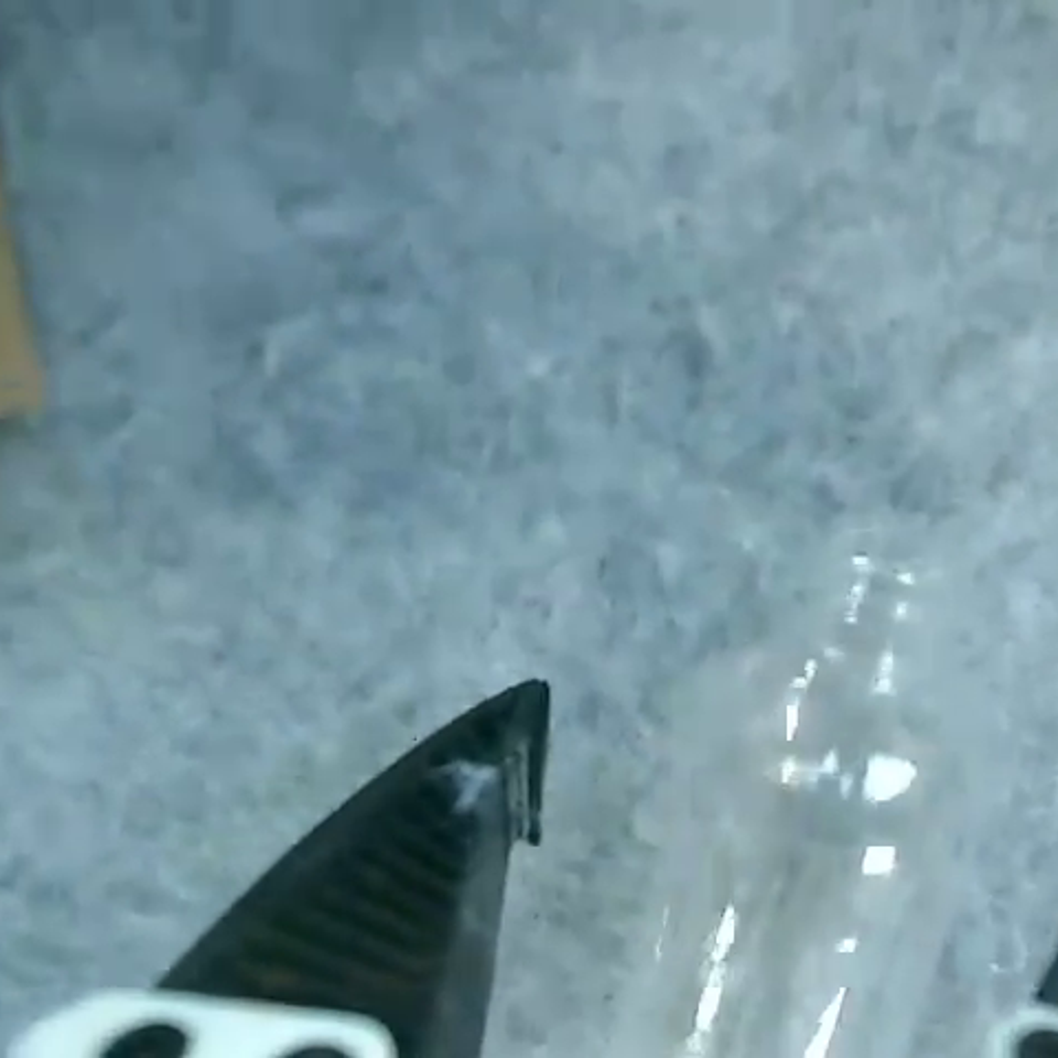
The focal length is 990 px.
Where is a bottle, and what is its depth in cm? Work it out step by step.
Position in the image: (807, 887)
Opposite edges: (666, 791), (954, 844)
Span in the image = sqrt((954 - 666)**2 + (844 - 791)**2) = 293 px
Real span ~ 4.8 cm
Distance = focal length * real span / span in the image = 990 * 4.8 / 293 = 16.2 cm
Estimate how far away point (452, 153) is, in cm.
12.8
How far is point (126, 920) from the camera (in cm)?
16.8
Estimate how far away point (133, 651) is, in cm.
15.1
